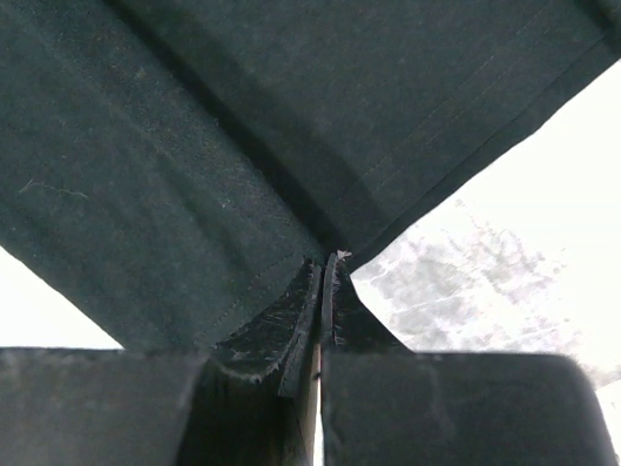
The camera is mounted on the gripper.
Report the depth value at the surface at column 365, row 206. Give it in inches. Depth: 6.8 inches.
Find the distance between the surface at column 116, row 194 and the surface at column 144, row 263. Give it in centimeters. Around 2.9 centimeters.
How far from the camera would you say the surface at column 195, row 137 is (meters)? Approximately 0.166 meters.
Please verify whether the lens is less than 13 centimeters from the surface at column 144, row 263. Nope
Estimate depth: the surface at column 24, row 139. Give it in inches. Roughly 6.7 inches.
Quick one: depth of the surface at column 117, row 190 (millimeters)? It's roughly 178 millimeters from the lens.
